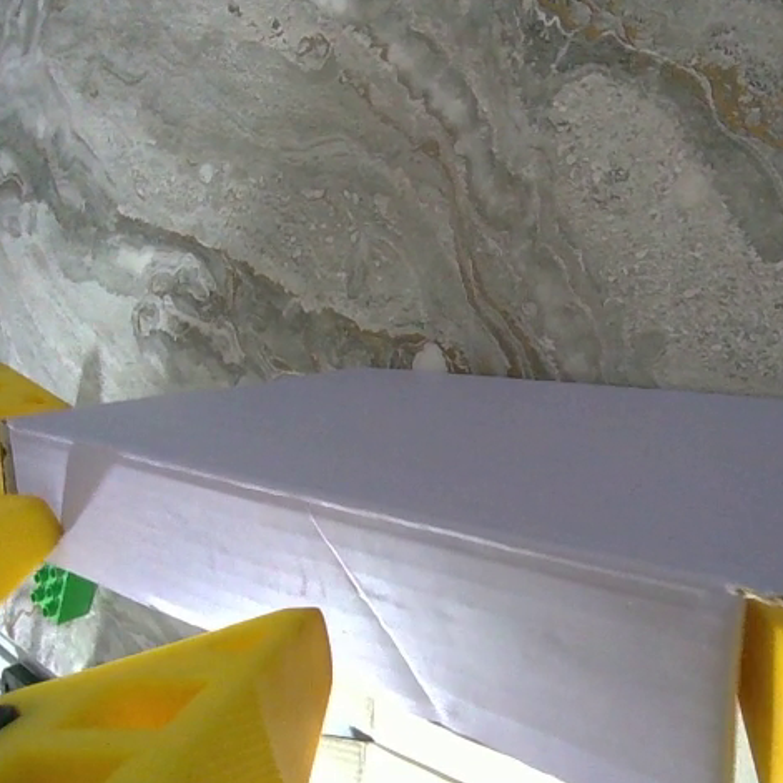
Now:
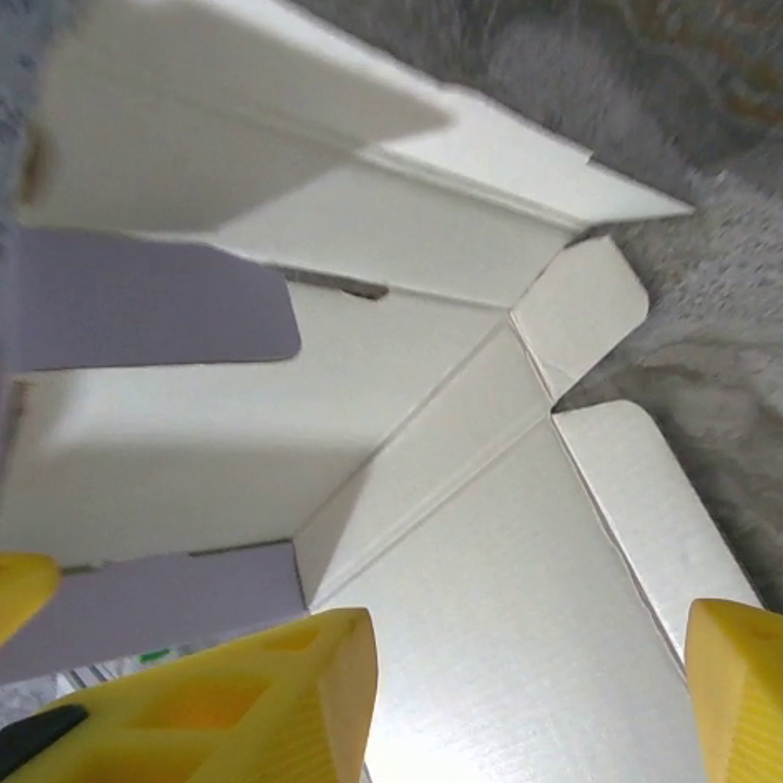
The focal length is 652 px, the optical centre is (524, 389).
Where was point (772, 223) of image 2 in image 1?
out of view
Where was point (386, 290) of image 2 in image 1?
moved
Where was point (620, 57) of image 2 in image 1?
[697, 132]
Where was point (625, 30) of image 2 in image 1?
[705, 109]
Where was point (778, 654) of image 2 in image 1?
on the gripper
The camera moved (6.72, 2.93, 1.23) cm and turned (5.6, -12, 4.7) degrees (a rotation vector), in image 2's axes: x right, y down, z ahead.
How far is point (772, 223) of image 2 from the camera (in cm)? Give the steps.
Match in image 1: out of view, so can't triangulate
Depth ≈ 16.8 cm
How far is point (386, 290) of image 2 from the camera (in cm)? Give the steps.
Match in image 1: it moved, so can't triangulate
Depth ≈ 19.4 cm
